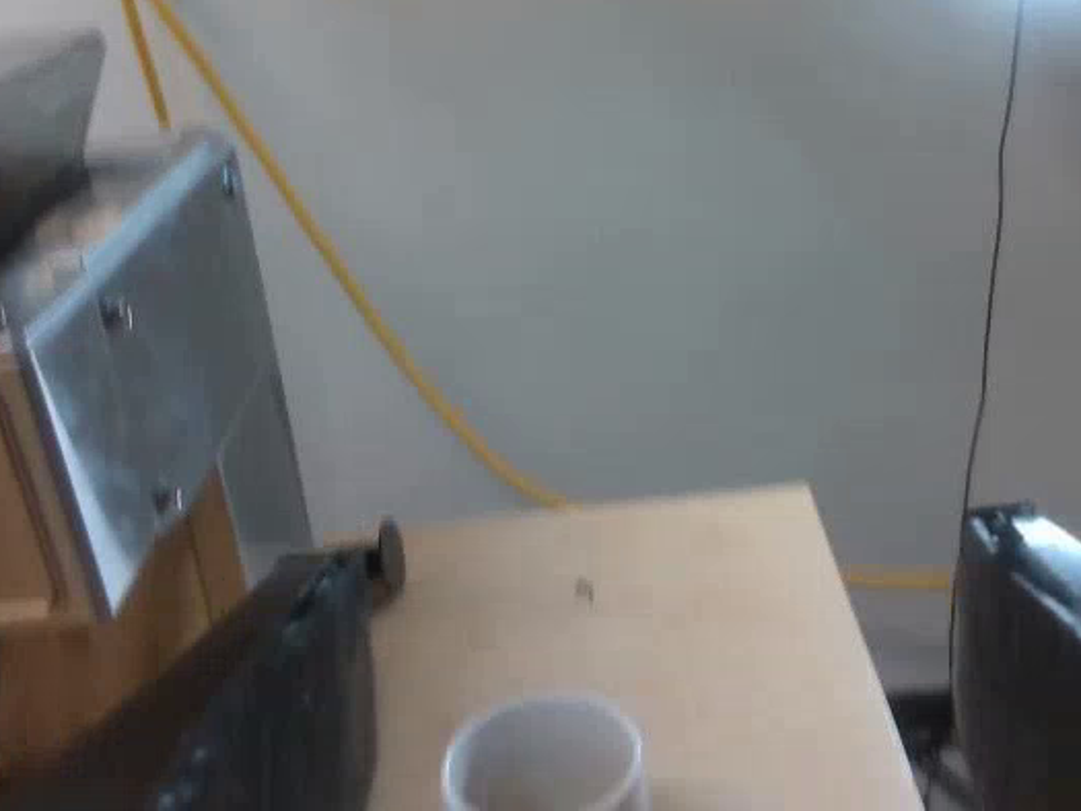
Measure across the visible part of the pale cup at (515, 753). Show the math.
Physical span: about 8.2 cm
Edges: (445, 753), (643, 753)
Span in the image = 643 - 445 = 198 px
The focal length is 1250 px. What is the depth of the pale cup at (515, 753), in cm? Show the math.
Distance = focal length * physical span / span in the image = 1250 * 8.2 / 198 = 51.8 cm
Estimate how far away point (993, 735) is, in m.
0.108
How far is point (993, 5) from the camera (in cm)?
126.9
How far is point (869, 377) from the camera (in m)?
1.400
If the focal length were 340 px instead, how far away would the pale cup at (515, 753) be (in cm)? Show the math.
Distance = focal length * physical span / span in the image = 340 * 8.2 / 198 = 14.1 cm
